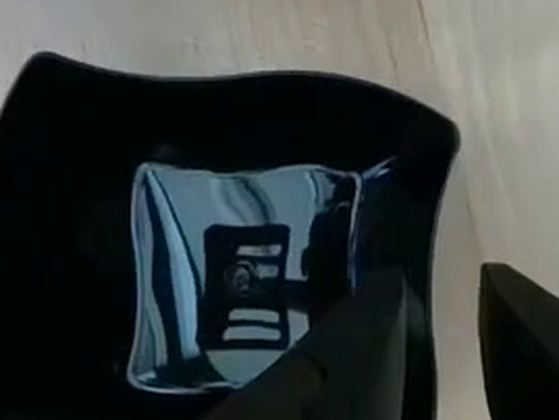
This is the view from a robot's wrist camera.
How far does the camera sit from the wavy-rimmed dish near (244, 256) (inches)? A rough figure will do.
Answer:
6 inches
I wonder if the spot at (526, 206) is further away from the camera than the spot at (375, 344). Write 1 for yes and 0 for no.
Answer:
1
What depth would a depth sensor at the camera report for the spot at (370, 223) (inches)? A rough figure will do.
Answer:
6 inches
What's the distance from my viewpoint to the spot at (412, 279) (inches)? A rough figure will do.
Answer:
6 inches
